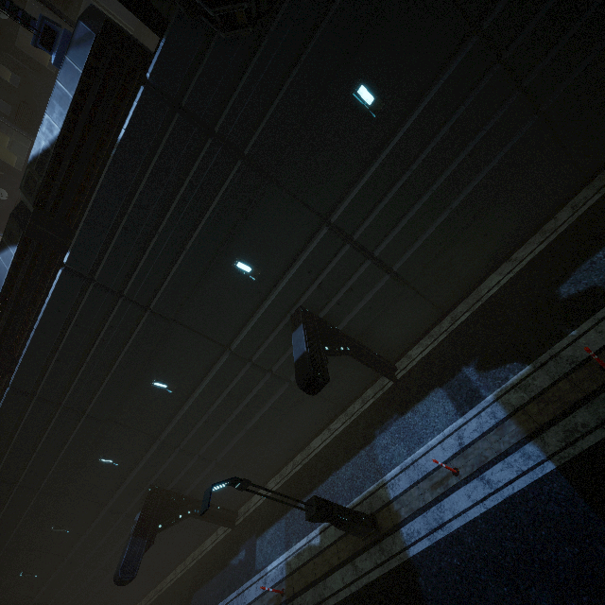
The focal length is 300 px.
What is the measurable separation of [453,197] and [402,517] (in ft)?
32.0

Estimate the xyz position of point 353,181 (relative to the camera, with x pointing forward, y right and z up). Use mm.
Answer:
(9164, 1532, 3651)

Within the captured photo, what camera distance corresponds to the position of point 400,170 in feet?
29.2

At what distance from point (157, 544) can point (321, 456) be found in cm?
1277

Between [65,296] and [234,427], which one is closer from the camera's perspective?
[65,296]

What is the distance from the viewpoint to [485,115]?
841cm

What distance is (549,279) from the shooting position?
903cm

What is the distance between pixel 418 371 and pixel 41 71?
2384 centimetres

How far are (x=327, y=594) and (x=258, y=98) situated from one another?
14.8m

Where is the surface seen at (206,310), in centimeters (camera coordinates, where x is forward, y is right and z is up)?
(1082, -343, -29)

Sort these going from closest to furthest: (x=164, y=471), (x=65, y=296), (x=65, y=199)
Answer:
1. (x=65, y=199)
2. (x=65, y=296)
3. (x=164, y=471)

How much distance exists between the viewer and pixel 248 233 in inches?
380

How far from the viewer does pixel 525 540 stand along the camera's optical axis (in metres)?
6.48

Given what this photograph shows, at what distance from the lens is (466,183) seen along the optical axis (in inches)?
364

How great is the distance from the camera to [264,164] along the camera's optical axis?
855 cm

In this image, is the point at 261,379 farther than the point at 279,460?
No

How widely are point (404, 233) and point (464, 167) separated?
2489 millimetres

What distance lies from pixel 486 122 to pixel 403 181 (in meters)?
2.77

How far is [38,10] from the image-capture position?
14992 mm

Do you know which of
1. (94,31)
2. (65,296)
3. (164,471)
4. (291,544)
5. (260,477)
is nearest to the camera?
(94,31)

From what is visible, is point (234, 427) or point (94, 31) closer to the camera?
point (94, 31)

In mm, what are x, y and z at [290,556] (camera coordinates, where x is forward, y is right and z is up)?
(11688, -457, -9807)

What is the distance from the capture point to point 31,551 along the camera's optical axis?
17.1 metres
